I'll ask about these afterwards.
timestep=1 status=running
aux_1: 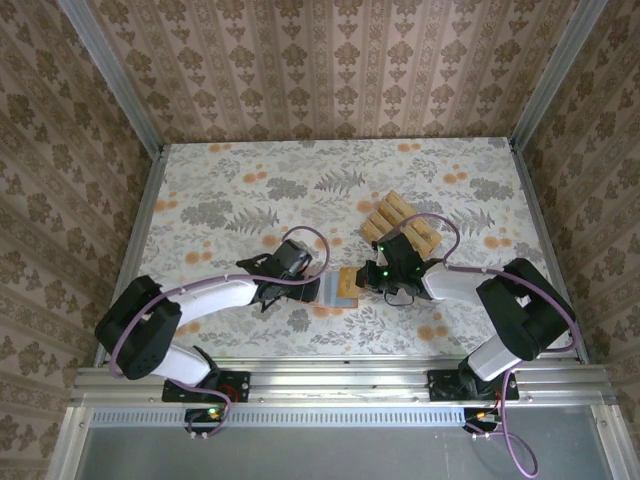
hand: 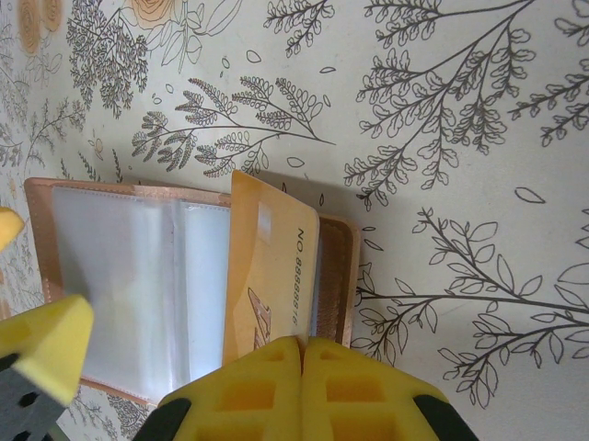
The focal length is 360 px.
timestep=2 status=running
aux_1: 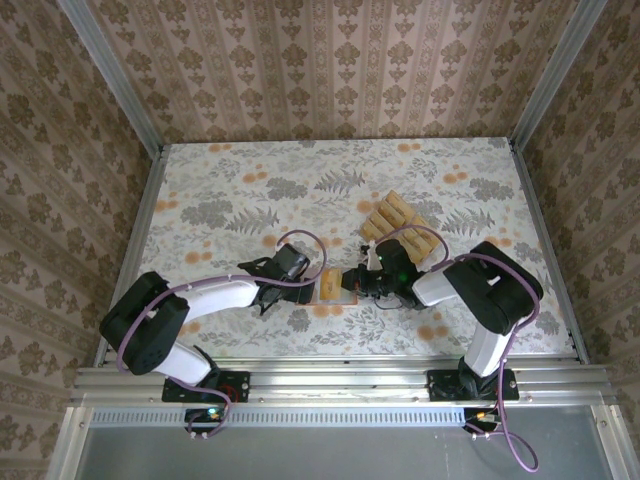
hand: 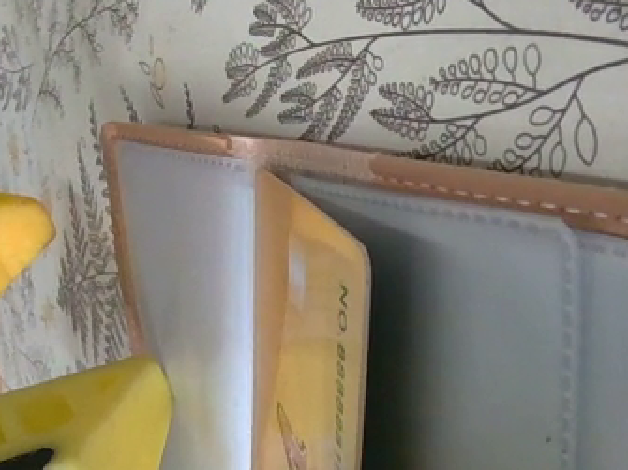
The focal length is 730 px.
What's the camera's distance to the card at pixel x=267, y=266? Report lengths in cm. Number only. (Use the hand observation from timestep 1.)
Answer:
10.2
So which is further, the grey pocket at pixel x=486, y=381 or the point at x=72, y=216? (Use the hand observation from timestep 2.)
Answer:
point at x=72, y=216
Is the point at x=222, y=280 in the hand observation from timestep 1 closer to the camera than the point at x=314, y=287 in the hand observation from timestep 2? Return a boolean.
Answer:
False
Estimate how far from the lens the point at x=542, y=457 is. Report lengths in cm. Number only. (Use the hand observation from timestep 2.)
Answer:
7.8
